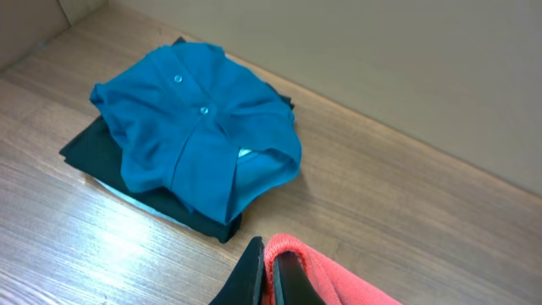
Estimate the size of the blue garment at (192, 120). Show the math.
Physical size ≈ 26.3 cm
Endpoints: (152, 52), (244, 208)
Size in the image = √((244 - 152)² + (208 - 52)²) = 181 px
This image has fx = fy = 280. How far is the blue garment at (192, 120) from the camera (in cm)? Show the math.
Distance from the camera = focal length · physical size / size in the image = 280 · 26.3 / 181 = 40.7 cm
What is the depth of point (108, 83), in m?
0.376
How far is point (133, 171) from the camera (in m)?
0.335
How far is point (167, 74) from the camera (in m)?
0.390
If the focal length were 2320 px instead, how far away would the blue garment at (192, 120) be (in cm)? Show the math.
Distance from the camera = focal length · physical size / size in the image = 2320 · 26.3 / 181 = 337.1 cm
